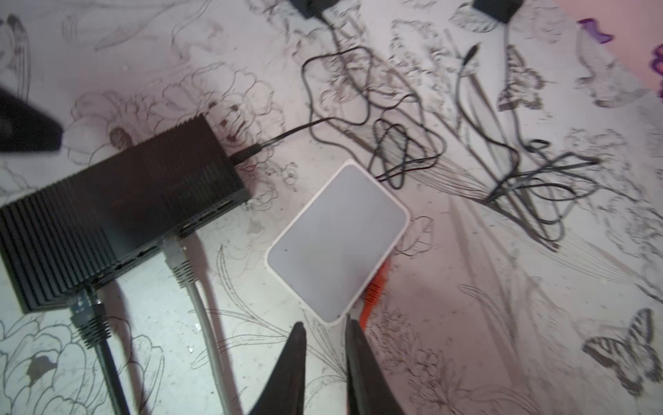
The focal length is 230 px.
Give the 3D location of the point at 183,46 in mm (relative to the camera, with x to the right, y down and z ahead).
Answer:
(-133, -137, 220)

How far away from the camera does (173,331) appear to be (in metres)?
0.164

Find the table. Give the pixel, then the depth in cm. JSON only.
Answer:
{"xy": [466, 287], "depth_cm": 20.2}

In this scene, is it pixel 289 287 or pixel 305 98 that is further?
pixel 305 98

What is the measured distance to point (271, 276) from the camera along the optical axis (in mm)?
182

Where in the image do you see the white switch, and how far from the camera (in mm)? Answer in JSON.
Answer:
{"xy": [337, 237], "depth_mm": 174}

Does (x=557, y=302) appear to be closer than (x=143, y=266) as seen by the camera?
No

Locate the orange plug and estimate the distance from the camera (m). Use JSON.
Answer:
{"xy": [373, 291], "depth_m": 0.181}

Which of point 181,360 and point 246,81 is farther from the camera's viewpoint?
point 246,81

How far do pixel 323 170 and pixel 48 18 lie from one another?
27.6cm

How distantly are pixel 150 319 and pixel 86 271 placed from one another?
4.9 centimetres

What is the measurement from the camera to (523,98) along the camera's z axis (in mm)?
266

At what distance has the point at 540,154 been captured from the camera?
0.819ft

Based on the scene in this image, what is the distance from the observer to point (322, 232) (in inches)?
6.82

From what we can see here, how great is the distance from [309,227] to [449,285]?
5.14 inches

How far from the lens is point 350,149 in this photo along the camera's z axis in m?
0.218

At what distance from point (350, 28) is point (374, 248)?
0.223m

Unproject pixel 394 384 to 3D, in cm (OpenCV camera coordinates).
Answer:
(5.2, 12.8, 17.5)

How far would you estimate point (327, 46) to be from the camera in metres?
0.244

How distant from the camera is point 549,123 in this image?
262mm
